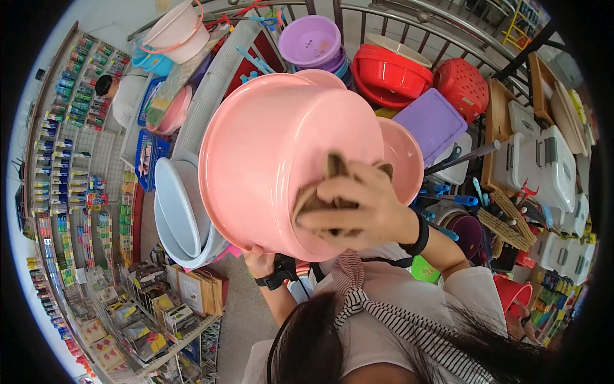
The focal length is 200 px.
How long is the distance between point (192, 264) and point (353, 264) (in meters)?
0.519

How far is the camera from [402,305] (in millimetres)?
209

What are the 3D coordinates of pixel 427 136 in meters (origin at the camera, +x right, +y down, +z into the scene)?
(0.545, -0.238, 0.729)

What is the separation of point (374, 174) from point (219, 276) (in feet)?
5.348

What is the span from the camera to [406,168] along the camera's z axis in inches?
23.47

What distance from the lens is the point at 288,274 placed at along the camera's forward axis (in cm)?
36.5

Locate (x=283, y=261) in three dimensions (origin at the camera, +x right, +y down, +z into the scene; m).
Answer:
(-0.046, 0.152, 0.394)

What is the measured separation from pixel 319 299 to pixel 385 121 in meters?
0.592

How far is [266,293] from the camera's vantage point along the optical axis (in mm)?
375

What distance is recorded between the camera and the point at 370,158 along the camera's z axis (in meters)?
0.310

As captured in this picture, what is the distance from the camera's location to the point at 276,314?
0.379m

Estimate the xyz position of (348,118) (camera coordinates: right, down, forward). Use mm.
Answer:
(59, -96, 248)

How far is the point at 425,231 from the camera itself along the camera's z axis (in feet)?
0.777

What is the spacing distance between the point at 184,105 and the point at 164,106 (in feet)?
0.434

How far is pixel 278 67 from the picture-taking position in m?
1.296

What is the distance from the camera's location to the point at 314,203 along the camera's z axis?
20.9cm

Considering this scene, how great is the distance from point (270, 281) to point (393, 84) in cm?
87.0
